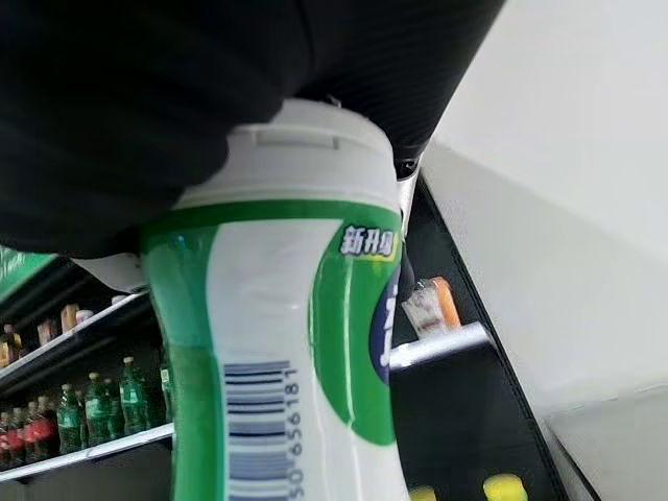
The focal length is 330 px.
Along the viewing direction, how far away is point (x=363, y=67)?
6.1 centimeters.

What's the z-distance of point (x=371, y=37) from the camera?
5.6 centimeters.

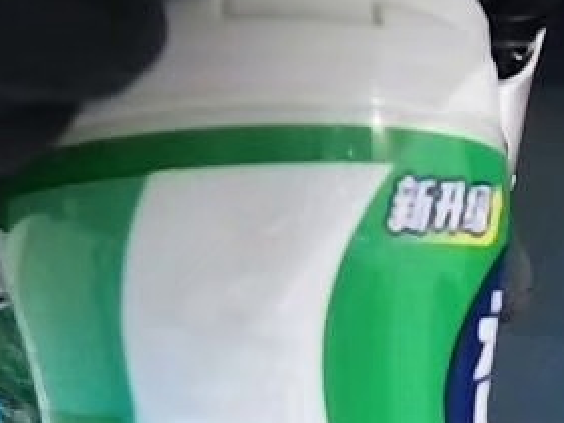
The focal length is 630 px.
Along the viewing direction, how far away is point (x=39, y=373)?
8.9 centimeters.

What's the z-distance of point (x=440, y=168) from the camera?
7.7 centimeters.

